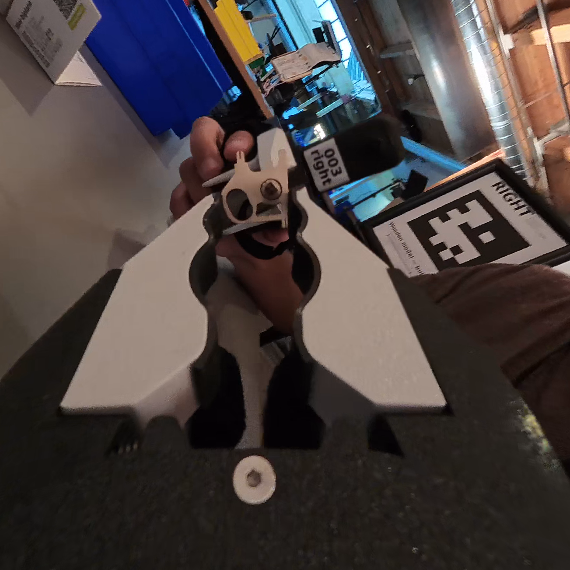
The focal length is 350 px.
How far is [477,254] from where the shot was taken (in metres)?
0.675

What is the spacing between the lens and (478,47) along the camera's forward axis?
3.216 meters

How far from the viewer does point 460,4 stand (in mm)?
3058

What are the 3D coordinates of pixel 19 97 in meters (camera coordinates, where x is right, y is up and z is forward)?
(-0.183, 0.129, 0.211)

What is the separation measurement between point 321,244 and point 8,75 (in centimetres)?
26.4

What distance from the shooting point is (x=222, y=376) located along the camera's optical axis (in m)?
0.304

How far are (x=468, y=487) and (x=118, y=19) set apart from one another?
0.456 m

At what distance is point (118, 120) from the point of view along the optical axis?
0.332 meters

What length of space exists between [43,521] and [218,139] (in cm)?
22.1

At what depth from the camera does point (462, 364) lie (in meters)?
0.076

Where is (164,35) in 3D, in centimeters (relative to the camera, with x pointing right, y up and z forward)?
(-12.9, 26.7, 33.1)

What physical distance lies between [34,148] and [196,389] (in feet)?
0.741

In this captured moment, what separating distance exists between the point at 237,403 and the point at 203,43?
522mm

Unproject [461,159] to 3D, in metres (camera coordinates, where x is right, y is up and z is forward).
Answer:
(2.242, 1.649, 4.521)

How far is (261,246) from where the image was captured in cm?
26.1

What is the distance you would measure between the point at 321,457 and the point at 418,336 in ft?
0.121

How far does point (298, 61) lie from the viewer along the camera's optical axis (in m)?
2.363

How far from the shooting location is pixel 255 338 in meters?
0.415
